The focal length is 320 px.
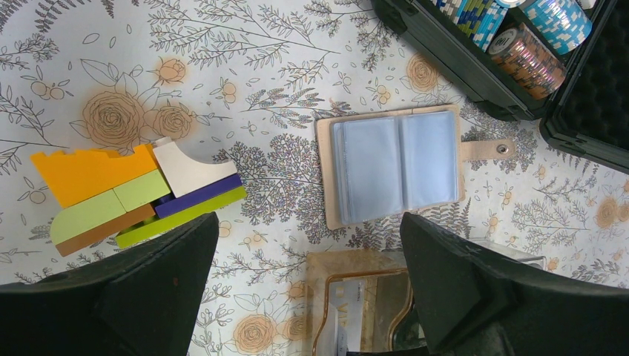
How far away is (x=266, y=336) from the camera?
30.2 cm

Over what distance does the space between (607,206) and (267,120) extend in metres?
0.497

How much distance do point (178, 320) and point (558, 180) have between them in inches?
18.54

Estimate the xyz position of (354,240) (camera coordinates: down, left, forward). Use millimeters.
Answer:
(59, -38, 319)

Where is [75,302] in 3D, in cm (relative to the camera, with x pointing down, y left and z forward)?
(2.3, 4.6, 6.0)

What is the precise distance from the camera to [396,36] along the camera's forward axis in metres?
0.304

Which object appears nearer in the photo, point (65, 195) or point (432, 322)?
point (432, 322)

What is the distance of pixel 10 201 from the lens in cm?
22.3

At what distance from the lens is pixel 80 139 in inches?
9.13

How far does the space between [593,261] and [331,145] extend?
0.445m

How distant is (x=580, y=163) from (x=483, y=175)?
167 mm

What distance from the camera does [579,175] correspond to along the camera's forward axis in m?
0.420

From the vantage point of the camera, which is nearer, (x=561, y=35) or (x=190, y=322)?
(x=190, y=322)

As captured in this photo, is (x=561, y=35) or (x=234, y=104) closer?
(x=234, y=104)

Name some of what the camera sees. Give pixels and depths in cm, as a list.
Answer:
- holder (355, 262): 28.1 cm

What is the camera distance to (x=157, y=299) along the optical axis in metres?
0.091

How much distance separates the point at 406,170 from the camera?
0.316 metres

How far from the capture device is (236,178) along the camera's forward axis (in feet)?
0.794
